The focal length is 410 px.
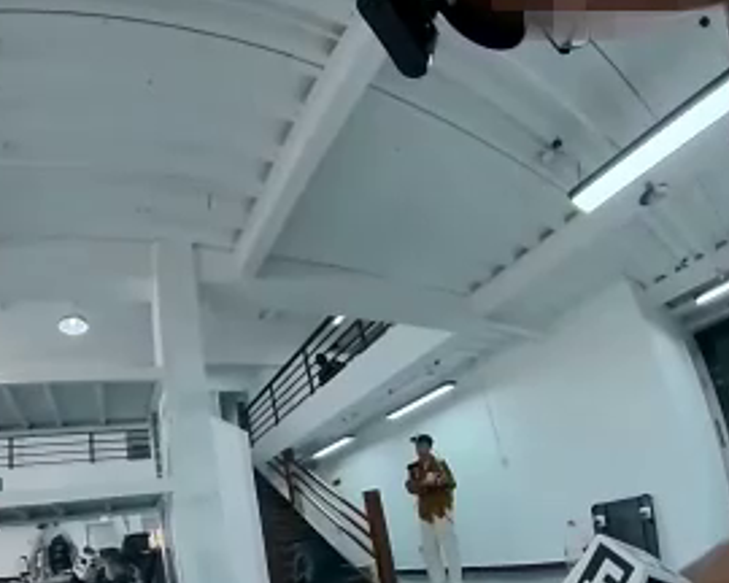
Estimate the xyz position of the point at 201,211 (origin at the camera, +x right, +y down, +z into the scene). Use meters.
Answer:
(-0.976, -0.528, 2.503)

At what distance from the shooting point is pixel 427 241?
317.0 cm

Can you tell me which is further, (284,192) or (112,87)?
(284,192)

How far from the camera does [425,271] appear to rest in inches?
136.75

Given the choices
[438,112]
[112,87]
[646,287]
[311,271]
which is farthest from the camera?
[646,287]

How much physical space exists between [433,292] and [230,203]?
1.904m

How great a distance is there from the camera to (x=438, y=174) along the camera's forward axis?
8.742 ft

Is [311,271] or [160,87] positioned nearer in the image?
[160,87]

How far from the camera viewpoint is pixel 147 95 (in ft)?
5.972

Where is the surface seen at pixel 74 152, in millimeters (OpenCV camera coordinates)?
(-1414, -813, 1886)

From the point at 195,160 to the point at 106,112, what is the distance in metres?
0.525

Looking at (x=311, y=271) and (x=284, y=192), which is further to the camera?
(x=311, y=271)

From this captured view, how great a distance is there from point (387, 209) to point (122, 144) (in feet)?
5.251

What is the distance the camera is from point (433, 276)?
11.656 ft

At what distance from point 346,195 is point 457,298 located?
5.411ft

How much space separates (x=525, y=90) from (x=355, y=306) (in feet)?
5.888

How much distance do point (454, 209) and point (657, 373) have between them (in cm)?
236.4

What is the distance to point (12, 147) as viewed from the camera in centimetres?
170.1

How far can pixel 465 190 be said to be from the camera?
9.244 ft

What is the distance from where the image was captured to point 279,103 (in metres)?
2.085

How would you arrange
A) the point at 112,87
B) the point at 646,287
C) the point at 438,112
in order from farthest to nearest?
the point at 646,287 > the point at 438,112 > the point at 112,87

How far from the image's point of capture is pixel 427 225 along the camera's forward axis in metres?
3.020

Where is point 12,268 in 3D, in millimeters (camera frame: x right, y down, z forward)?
(-2095, -310, 2069)
